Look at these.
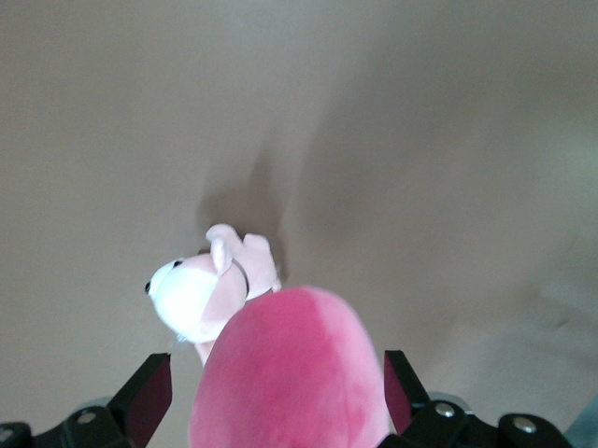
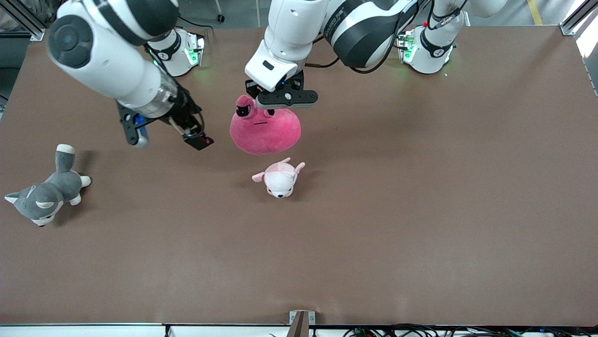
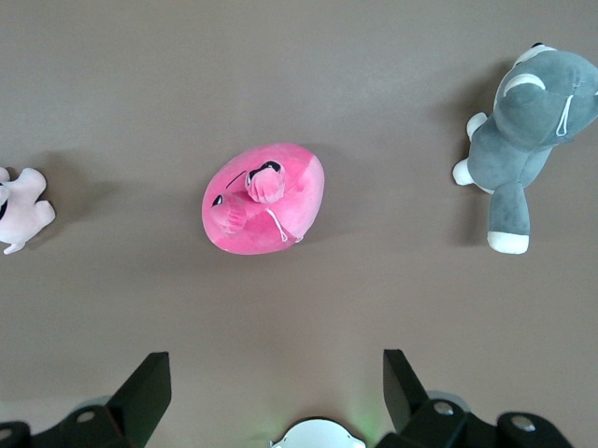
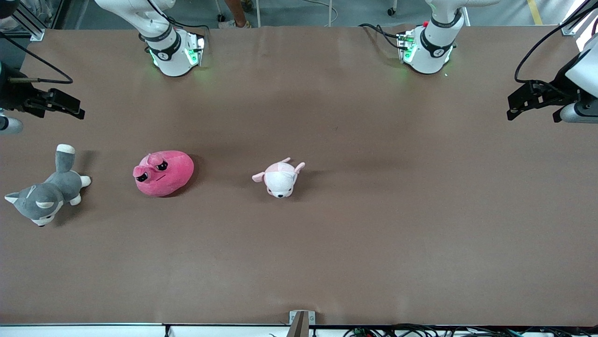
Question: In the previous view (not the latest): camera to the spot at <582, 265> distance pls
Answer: About 619 millimetres.

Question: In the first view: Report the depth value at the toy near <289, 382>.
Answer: Roughly 224 millimetres from the viewpoint.

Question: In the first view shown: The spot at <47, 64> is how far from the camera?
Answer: Close to 458 millimetres.

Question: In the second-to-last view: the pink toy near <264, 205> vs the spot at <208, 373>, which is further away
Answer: The spot at <208, 373> is farther.

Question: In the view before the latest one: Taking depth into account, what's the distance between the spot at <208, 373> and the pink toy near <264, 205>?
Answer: Somewhere around 414 millimetres.

